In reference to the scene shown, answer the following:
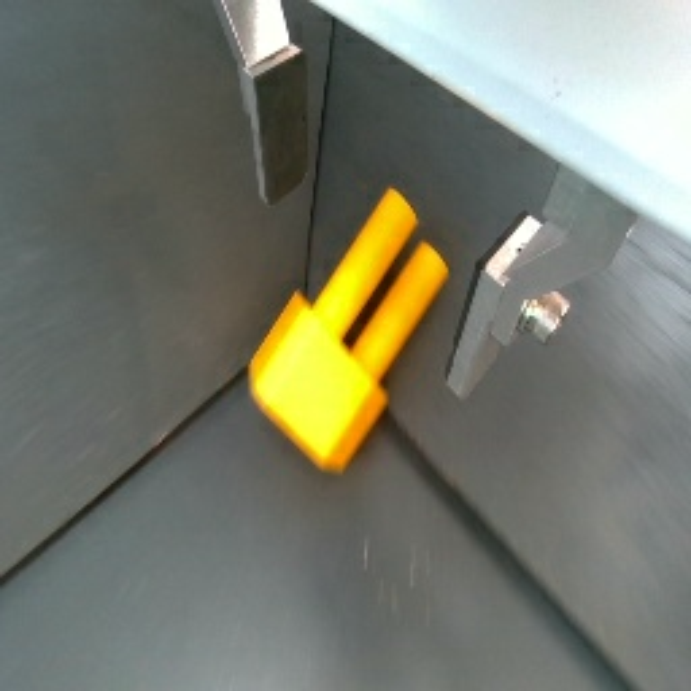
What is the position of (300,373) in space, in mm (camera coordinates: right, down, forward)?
(-17, 9, 201)

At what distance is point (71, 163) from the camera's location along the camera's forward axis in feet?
0.679

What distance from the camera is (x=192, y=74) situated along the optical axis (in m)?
0.236

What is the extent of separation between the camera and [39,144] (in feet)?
0.655

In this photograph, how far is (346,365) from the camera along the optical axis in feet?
0.678

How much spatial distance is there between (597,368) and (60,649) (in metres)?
0.269

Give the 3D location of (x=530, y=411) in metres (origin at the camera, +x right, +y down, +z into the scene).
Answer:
(0.097, 0.024, 0.211)

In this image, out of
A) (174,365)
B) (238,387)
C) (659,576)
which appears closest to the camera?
(659,576)

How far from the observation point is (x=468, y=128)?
23.3cm

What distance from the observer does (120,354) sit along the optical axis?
0.223 meters

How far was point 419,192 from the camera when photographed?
0.246m

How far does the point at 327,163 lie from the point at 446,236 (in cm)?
9.1

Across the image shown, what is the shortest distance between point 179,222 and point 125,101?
52 mm

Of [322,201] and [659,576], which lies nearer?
[659,576]

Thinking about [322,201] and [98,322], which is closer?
[98,322]

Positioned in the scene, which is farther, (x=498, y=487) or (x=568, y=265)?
(x=498, y=487)

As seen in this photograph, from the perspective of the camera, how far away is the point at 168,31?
0.228 meters

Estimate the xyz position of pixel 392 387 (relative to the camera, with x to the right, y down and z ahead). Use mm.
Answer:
(32, 17, 248)

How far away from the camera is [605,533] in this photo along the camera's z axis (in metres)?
0.193

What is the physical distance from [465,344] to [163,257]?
0.175 meters

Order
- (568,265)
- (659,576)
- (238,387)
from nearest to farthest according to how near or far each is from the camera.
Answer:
(568,265), (659,576), (238,387)

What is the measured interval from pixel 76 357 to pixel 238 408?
0.088 meters

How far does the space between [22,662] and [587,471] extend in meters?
0.269
